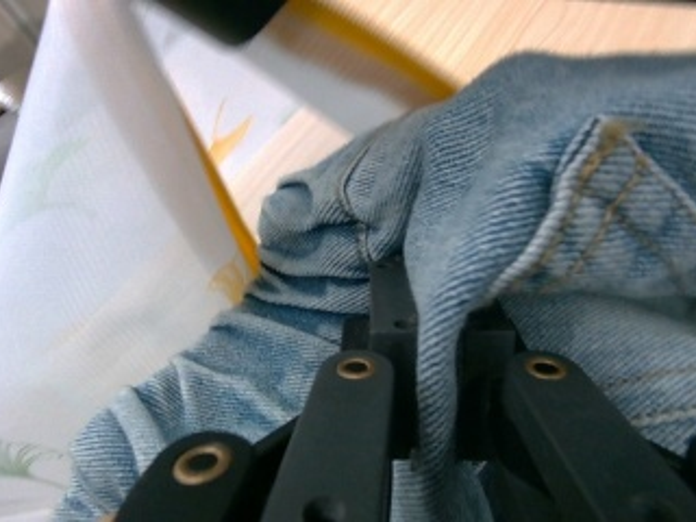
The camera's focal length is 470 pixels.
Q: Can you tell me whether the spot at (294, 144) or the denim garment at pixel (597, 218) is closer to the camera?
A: denim garment at pixel (597, 218)
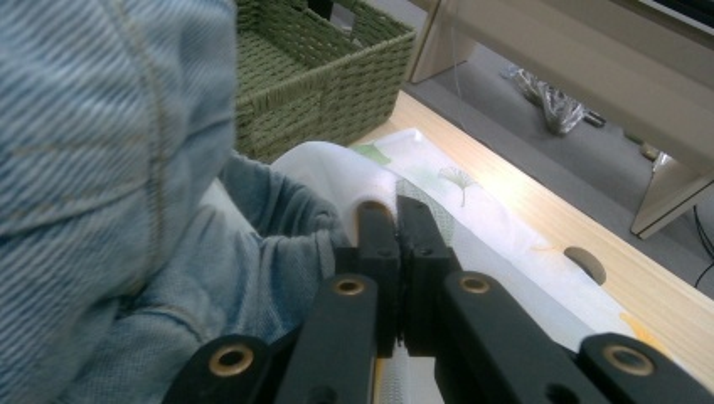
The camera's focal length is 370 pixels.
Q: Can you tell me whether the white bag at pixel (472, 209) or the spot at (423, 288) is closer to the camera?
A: spot at (423, 288)
